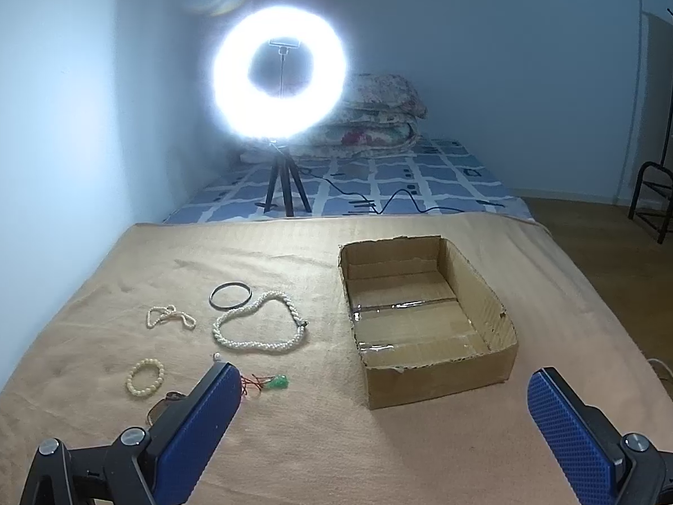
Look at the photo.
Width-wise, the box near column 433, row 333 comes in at 18.9cm.
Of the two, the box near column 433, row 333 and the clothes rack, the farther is the clothes rack.
